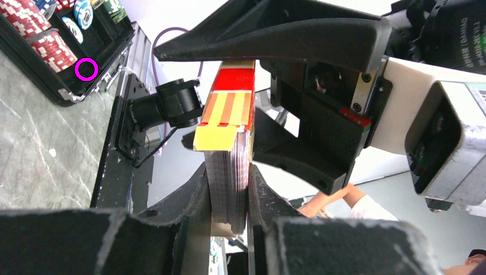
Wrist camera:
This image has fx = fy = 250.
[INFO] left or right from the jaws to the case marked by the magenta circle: left
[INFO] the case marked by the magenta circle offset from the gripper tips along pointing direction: 23 centimetres
